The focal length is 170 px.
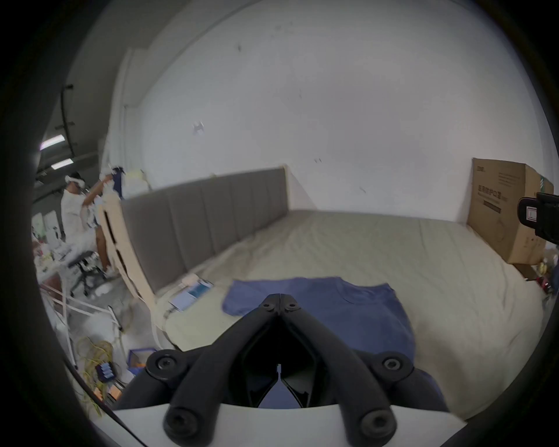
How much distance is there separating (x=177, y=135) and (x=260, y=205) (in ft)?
6.170

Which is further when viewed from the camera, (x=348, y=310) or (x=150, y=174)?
(x=150, y=174)

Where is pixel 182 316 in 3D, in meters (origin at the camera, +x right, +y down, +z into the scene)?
(-0.282, 0.267, 0.374)

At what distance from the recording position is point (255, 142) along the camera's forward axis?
133.5cm

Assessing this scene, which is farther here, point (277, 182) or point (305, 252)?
point (277, 182)

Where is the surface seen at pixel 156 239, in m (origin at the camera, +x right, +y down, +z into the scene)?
(-0.412, 0.053, 0.450)

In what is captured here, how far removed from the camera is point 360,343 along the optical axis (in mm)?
270

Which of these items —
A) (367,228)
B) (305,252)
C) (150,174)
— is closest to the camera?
(305,252)

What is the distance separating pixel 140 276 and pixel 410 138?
1.593 m

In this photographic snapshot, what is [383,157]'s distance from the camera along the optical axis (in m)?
0.933

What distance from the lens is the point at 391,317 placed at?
0.307 meters

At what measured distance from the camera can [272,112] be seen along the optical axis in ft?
3.843

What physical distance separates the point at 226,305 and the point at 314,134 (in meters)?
1.208

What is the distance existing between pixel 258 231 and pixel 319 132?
2.768ft

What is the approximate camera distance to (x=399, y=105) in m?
0.731

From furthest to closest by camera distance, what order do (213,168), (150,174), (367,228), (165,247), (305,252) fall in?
(150,174)
(213,168)
(367,228)
(305,252)
(165,247)

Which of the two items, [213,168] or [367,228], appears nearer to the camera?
[367,228]

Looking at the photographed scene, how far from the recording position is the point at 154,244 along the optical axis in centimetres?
44.4

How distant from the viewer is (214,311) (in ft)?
1.314

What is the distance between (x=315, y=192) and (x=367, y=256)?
77.7 cm

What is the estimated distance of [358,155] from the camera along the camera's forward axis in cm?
101.5

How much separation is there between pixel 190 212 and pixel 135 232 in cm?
22.7

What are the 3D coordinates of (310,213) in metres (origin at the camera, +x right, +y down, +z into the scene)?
(0.225, -0.082, 1.214)
